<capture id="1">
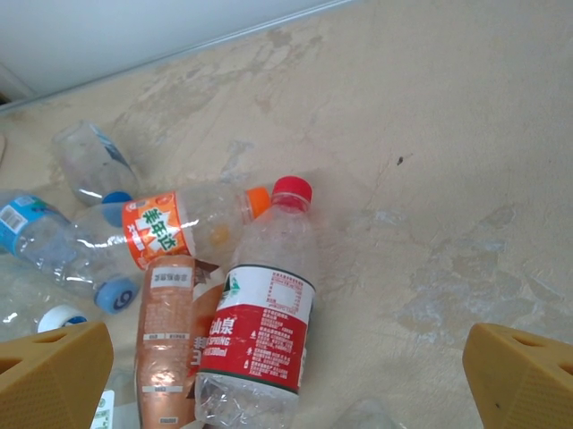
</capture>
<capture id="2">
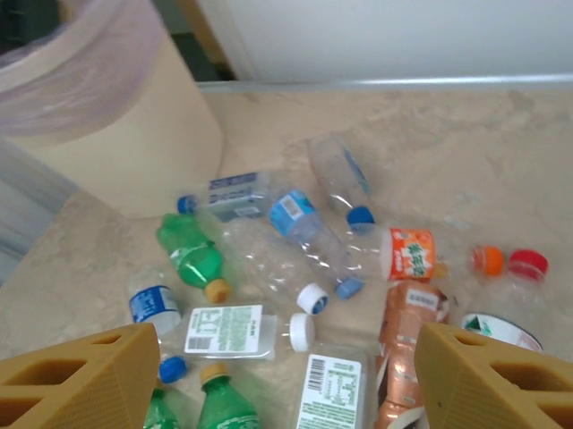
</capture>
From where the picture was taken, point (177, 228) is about 19.6 inches away.
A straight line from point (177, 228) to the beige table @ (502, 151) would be 17.4 inches long.
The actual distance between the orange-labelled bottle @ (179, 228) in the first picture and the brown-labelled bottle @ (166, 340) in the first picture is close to 3.2 inches.
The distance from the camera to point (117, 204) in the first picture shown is 11.3 inches.
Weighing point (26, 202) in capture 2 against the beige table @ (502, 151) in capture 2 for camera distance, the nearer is the beige table @ (502, 151) in capture 2.
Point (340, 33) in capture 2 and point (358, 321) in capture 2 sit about 20.2 inches from each other.
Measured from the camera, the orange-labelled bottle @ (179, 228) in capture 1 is 10.4 inches away.
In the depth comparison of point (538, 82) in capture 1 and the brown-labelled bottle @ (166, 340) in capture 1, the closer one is the brown-labelled bottle @ (166, 340) in capture 1.
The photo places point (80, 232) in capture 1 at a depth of 10.4 inches.
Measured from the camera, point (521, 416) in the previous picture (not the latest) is 2.9 inches away.
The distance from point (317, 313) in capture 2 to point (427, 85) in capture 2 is 16.2 inches.
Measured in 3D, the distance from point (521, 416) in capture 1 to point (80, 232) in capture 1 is 11.0 inches.
